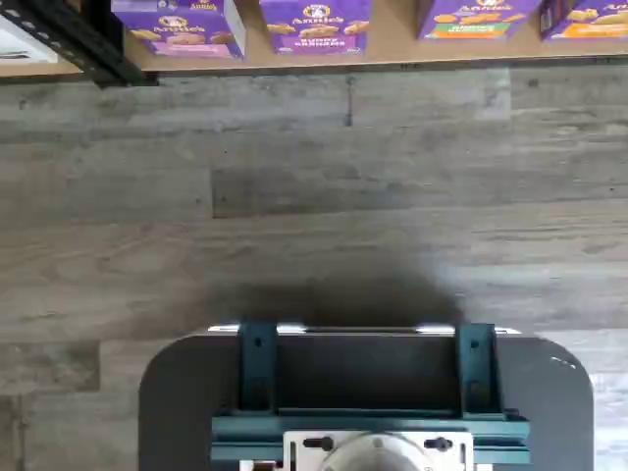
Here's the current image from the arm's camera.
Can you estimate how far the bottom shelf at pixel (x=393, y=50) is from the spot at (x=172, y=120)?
~38.3 cm

